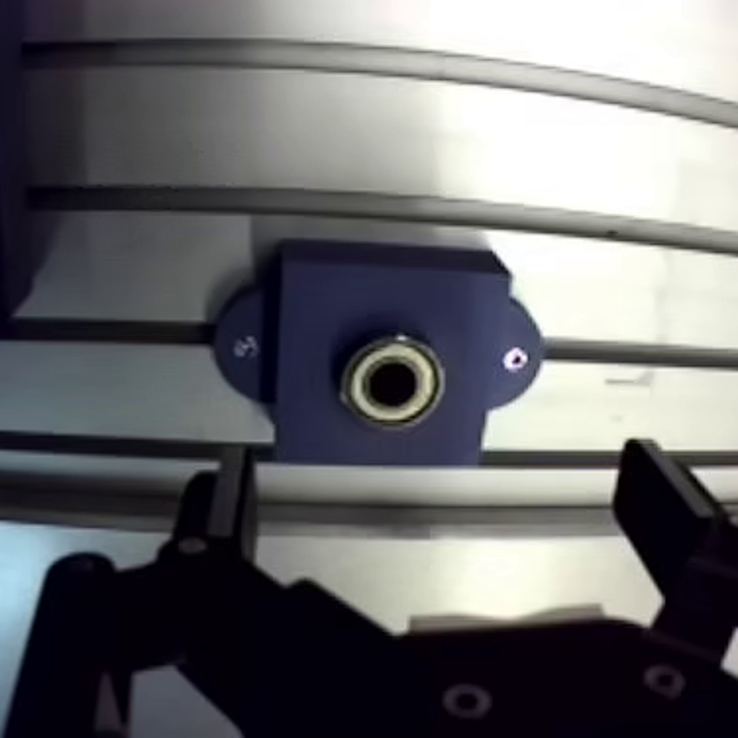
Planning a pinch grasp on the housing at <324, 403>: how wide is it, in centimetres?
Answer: About 7.7 cm across.
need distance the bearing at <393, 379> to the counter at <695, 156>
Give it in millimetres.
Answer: About 140 mm.
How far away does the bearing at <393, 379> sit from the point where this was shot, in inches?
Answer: It's 9.8 in away.
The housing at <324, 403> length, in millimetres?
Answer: Roughly 118 mm at its longest.
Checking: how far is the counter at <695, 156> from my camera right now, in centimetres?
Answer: 24.1 cm or so.
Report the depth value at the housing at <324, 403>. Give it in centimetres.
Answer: About 25.5 cm.
